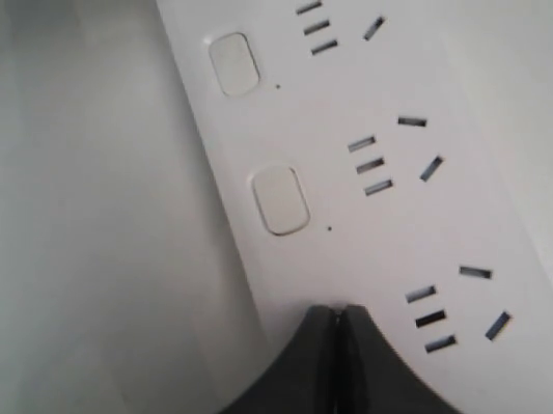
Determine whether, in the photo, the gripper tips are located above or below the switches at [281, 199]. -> The gripper tips appear below the switches at [281, 199] in the photo.
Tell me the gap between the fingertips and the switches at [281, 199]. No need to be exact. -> I'd put it at 5 centimetres.
